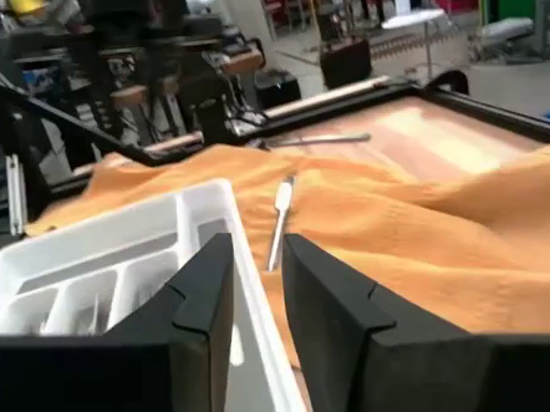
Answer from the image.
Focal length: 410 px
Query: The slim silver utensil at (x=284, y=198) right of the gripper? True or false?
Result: True.
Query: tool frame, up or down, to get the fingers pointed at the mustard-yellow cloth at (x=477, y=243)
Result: Down.
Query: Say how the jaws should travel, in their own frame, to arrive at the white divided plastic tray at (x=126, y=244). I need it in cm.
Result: Left 12.9 centimetres, then down 19.2 centimetres, then forward 35.7 centimetres.
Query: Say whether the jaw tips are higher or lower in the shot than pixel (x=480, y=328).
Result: Higher.
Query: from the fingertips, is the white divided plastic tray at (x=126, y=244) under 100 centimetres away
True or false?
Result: True.
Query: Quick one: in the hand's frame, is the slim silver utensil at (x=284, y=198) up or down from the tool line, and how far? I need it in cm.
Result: Down 13.6 centimetres.
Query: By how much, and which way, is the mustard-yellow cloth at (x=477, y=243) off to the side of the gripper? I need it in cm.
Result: Right 20.1 centimetres.
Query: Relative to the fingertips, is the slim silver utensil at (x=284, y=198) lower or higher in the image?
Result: Higher.
